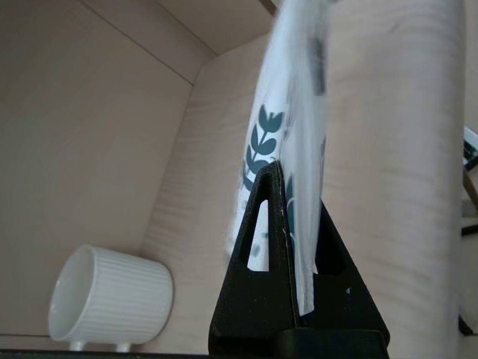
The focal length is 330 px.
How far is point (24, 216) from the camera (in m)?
0.364
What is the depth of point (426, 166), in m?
0.247
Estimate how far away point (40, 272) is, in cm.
37.4
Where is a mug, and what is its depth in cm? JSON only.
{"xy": [112, 297], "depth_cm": 31.1}
